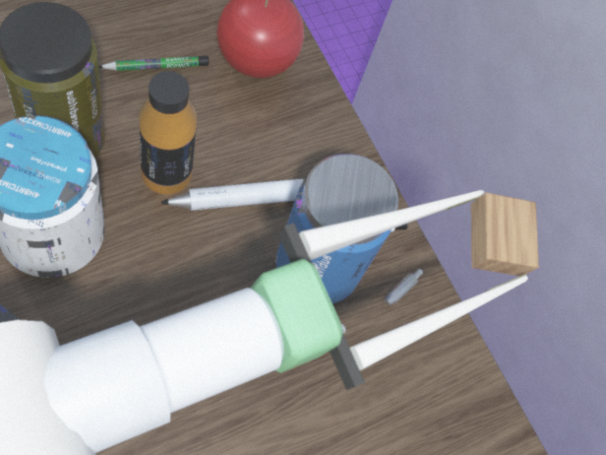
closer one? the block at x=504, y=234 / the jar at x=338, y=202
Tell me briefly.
The block, I think.
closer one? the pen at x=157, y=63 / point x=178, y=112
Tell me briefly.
Point x=178, y=112, I think.
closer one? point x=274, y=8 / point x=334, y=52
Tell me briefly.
Point x=274, y=8, I think.
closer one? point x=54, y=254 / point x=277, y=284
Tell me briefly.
Point x=277, y=284, I think.
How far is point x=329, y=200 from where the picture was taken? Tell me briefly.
Looks like 0.554 meters.
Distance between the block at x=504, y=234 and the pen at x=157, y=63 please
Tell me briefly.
Estimated: 0.408 meters.
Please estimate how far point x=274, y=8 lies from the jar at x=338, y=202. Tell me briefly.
0.234 meters
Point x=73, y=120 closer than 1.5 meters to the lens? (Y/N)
Y.
